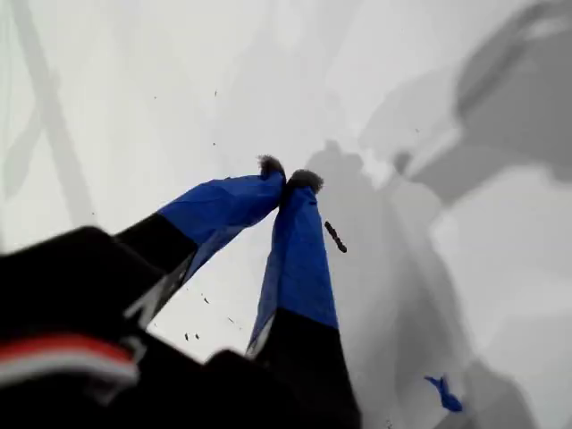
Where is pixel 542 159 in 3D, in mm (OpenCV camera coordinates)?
(70, -15, 119)

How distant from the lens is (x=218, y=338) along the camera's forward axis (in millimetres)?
214

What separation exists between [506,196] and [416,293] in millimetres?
43

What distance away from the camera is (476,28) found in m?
0.124

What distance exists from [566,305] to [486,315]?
0.021 meters

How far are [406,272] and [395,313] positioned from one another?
16 millimetres

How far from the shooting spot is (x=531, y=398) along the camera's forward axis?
130mm

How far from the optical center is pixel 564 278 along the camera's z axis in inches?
4.75

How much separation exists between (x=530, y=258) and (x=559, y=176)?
0.078 ft

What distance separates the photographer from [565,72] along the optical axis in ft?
0.373

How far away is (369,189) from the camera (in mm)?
152

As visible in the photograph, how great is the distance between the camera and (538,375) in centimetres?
12.8

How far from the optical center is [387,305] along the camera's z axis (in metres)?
0.154

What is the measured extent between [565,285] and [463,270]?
2.6 cm

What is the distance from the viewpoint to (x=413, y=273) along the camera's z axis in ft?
0.480

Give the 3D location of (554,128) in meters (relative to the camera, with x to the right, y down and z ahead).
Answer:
(0.071, -0.023, 0.117)

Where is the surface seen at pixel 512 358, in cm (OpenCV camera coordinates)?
(6.8, 4.3, 13.2)
